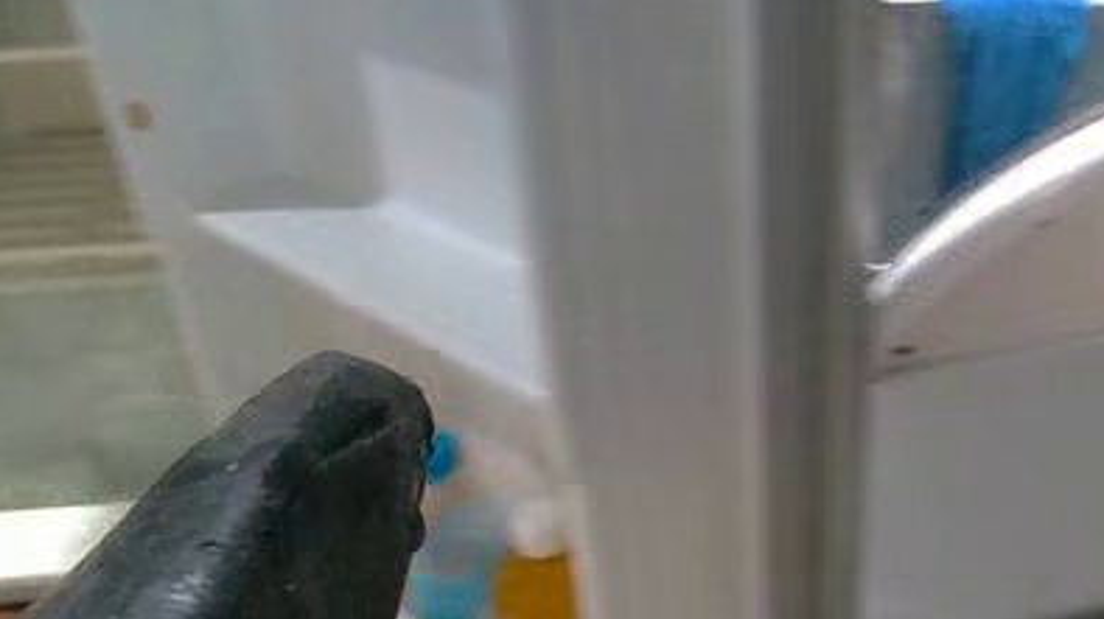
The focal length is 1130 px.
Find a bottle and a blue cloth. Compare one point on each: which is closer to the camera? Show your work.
Bottle: at (536, 600), depth ≈ 55.5 cm
Blue cloth: at (1018, 26), depth ≈ 78.4 cm
Comparison: 55.5 < 78.4
Answer: bottle
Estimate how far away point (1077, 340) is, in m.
0.45
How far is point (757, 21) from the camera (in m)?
0.33
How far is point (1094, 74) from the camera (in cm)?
80.2
